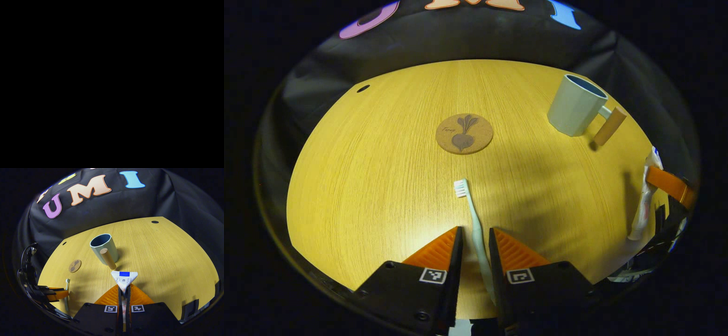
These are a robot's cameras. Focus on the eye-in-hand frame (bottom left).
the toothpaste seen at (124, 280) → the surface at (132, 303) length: 5.7 cm
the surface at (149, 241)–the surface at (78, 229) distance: 65.9 cm
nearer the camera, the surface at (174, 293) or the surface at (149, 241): the surface at (174, 293)
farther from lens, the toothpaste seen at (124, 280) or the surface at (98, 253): the surface at (98, 253)
